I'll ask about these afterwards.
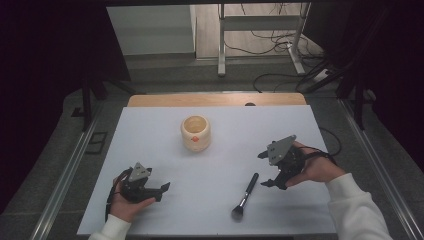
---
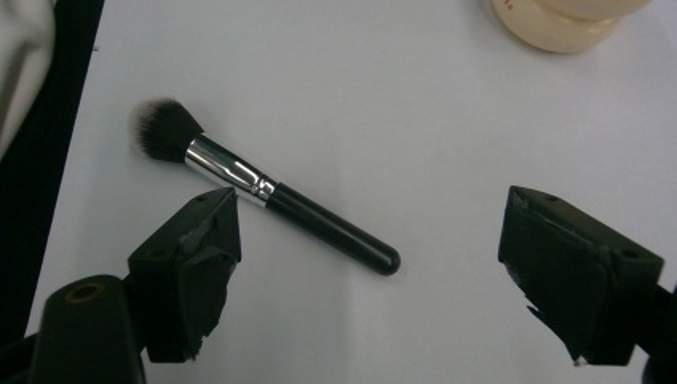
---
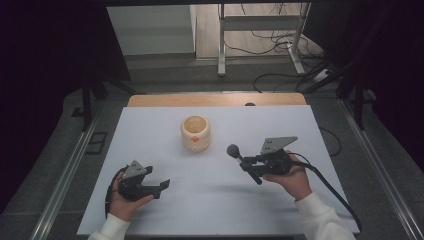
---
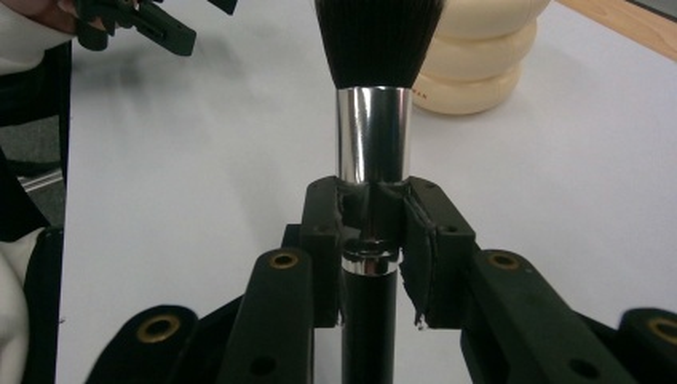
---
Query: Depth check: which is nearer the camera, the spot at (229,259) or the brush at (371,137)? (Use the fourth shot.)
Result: When the spot at (229,259) and the brush at (371,137) are compared by distance to the camera, the closer is the brush at (371,137).
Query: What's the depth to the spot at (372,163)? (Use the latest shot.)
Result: The spot at (372,163) has a depth from the camera of 9.2 centimeters.
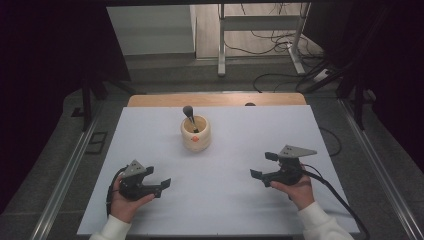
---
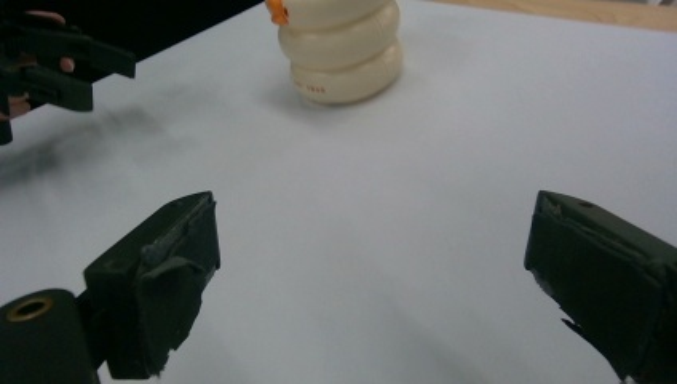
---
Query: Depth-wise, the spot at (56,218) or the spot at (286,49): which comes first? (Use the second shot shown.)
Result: The spot at (56,218) and the spot at (286,49) differ in depth, and the closer of them is the spot at (56,218).
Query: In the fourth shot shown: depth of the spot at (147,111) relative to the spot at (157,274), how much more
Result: Compared with the spot at (157,274), the spot at (147,111) is farther from the lens by 9.4 centimeters.
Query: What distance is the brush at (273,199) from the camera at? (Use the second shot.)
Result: The photo places the brush at (273,199) at a depth of 18.7 centimeters.
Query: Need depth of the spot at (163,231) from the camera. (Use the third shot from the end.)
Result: The photo places the spot at (163,231) at a depth of 23.6 centimeters.
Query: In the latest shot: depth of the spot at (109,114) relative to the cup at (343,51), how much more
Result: The camera's distance to the spot at (109,114) is greater than its distance to the cup at (343,51) by 12.4 centimeters.
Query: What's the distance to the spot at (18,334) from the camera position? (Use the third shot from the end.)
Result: The camera is separated from the spot at (18,334) by 25.7 centimeters.
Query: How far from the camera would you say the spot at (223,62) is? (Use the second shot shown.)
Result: Seen from the camera, the spot at (223,62) lies at a depth of 22.5 centimeters.
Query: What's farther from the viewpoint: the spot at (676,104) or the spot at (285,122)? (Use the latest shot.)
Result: Checking the spot at (676,104) against the spot at (285,122), the farther from the camera turns out to be the spot at (285,122).
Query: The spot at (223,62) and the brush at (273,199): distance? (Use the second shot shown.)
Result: The distance separating the spot at (223,62) and the brush at (273,199) is roughly 10.4 centimeters.
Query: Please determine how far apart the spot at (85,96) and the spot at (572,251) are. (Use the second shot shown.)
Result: The actual distance between the spot at (85,96) and the spot at (572,251) is close to 24.9 centimeters.
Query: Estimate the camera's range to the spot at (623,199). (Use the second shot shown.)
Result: From the lens, the spot at (623,199) is about 23.6 centimeters away.
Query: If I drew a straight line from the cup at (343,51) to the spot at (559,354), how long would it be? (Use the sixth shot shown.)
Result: As the crow flies, the cup at (343,51) to the spot at (559,354) is 22.4 centimeters.
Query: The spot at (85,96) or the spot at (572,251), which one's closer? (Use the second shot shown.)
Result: Comparing the spot at (572,251) and the spot at (85,96), the smaller distance from the camera belongs to the spot at (572,251).
